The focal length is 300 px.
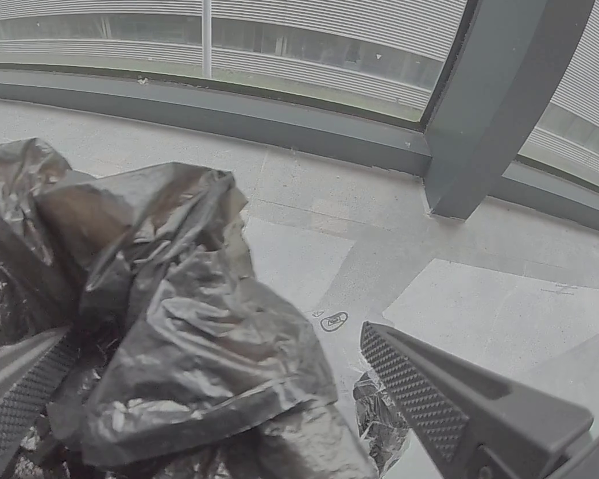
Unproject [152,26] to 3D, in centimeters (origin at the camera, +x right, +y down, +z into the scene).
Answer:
(-23.5, -36.3, 38.3)

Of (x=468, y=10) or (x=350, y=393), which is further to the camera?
(x=468, y=10)

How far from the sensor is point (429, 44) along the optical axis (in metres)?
0.40

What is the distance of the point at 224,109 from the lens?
17.05 inches

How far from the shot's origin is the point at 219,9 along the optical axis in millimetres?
369

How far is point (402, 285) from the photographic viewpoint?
14.45 inches

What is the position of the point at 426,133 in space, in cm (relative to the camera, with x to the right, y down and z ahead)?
(22.3, -16.9, 48.9)

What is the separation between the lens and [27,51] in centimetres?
38.8

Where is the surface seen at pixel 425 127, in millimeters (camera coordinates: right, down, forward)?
(226, -182, 498)

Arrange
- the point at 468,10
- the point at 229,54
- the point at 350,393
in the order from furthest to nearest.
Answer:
the point at 229,54 → the point at 468,10 → the point at 350,393

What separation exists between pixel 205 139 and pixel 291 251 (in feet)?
0.78

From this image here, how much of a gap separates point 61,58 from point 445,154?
74.5 centimetres

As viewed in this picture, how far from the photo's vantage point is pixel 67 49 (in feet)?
1.31

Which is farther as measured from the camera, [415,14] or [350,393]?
[415,14]

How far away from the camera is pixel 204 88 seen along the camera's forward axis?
18.08 inches

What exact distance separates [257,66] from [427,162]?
321 millimetres

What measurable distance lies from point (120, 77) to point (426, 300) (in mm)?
621

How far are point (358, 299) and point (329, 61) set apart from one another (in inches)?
14.10

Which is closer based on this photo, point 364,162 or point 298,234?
point 298,234

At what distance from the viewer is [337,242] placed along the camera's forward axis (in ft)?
1.26

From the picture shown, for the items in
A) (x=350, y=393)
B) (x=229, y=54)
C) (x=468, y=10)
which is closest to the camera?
(x=350, y=393)

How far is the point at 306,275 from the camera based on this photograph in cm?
34.6

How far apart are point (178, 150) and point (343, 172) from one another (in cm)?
25.9
